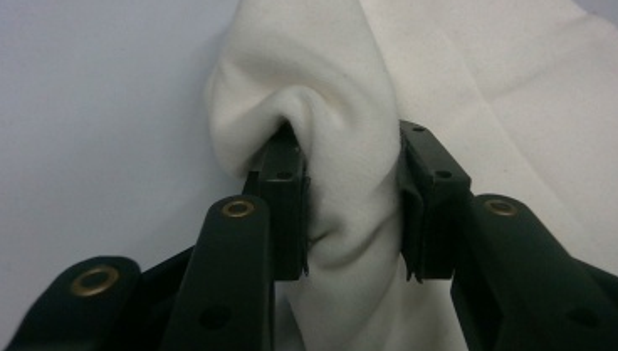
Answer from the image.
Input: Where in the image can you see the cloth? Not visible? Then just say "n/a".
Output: [336, 110]
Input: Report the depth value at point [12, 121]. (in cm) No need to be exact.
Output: Looks like 11 centimeters.
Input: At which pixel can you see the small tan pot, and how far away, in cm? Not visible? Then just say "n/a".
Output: n/a
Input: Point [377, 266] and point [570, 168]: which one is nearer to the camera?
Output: point [377, 266]
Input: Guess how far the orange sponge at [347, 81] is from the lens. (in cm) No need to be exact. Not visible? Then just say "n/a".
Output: n/a
